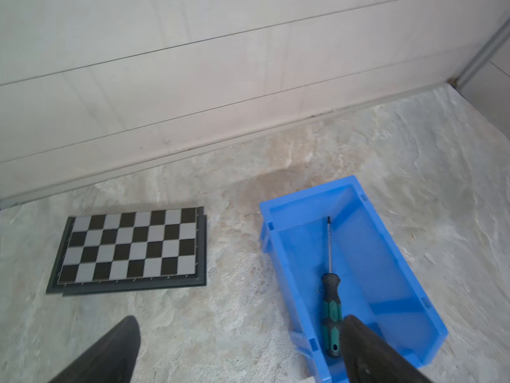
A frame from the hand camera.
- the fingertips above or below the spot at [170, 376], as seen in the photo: Above.
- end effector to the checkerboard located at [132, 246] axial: 9 inches.
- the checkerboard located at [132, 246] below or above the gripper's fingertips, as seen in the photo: Above.
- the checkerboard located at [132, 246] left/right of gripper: Left.
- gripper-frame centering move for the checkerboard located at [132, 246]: 7 inches left, then 6 inches down.
